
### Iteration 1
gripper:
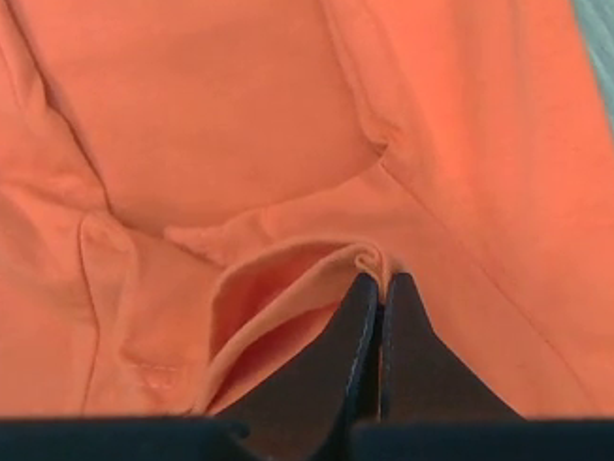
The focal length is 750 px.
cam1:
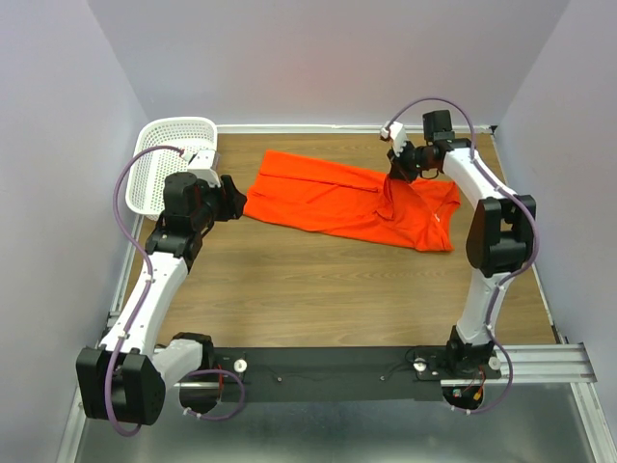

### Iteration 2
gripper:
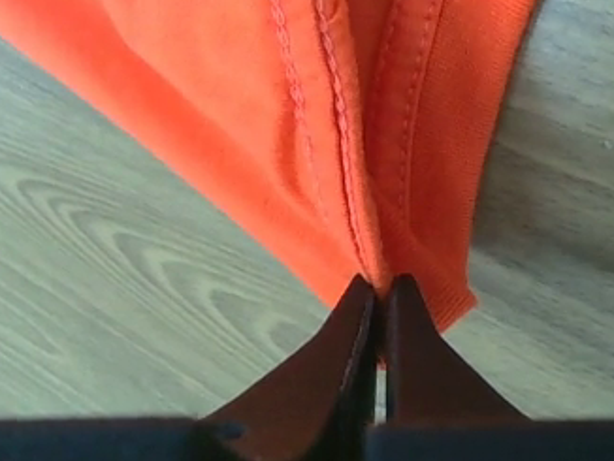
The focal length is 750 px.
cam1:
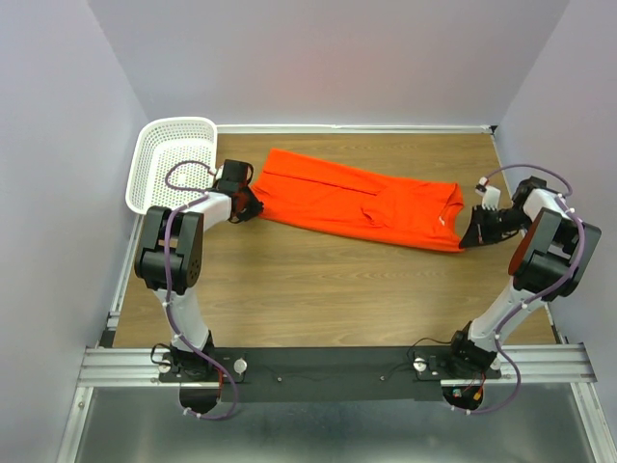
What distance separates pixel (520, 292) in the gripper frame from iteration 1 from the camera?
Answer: 9.4 in
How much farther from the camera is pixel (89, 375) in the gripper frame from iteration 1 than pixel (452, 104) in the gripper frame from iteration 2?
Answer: 4.1 in
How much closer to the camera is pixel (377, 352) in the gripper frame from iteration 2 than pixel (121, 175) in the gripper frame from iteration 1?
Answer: 5.8 in
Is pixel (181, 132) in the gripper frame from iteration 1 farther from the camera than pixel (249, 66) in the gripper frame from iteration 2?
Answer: yes
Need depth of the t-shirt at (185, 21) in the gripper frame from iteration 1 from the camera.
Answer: 9.6 in
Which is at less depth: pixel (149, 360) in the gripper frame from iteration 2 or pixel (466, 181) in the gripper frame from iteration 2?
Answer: pixel (466, 181) in the gripper frame from iteration 2
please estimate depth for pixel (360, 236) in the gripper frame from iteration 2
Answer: 6.0 in
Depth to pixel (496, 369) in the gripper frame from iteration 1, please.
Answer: 9.6 in
